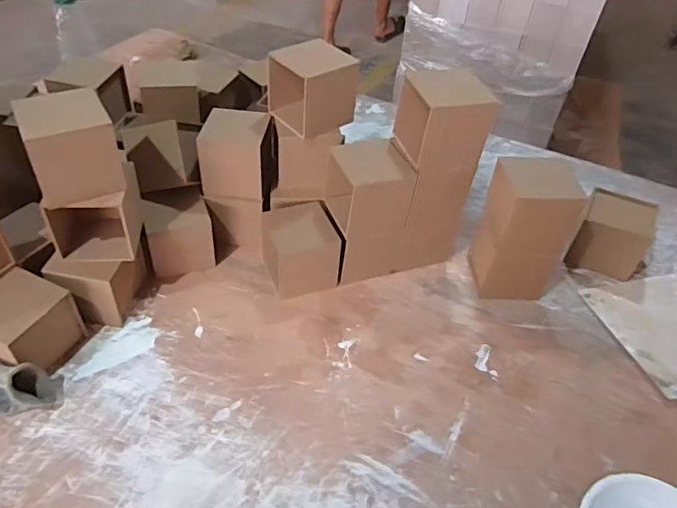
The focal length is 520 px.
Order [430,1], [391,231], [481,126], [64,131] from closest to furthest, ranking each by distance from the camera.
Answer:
1. [64,131]
2. [481,126]
3. [391,231]
4. [430,1]

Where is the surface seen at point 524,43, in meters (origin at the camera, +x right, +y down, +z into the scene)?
(0.664, -0.758, 1.904)

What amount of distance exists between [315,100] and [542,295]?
521 millimetres

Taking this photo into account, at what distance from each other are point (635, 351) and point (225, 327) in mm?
657

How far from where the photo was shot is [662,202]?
114.0 cm

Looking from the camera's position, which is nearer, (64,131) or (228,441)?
(64,131)

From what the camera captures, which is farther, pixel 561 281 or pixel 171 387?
pixel 561 281

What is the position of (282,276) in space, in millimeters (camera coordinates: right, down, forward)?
(-93, 36, 845)

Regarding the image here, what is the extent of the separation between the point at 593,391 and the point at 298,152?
584mm

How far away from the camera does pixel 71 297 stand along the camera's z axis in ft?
2.386

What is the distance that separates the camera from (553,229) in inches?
34.02

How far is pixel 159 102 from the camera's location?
3.266 ft

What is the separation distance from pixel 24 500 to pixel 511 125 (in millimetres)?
1961

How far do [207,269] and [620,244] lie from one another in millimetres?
725

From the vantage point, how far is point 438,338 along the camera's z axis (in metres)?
0.865

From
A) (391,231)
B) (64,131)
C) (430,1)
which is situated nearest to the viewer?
(64,131)

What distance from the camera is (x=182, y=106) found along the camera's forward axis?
102.8 cm

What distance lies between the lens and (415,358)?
0.827 meters

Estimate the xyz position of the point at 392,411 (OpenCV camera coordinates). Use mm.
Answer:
(78, 228, 755)

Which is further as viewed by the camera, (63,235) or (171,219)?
(171,219)

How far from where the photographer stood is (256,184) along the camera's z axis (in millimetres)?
877

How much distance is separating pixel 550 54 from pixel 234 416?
5.723 ft

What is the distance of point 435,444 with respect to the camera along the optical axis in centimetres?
72.2
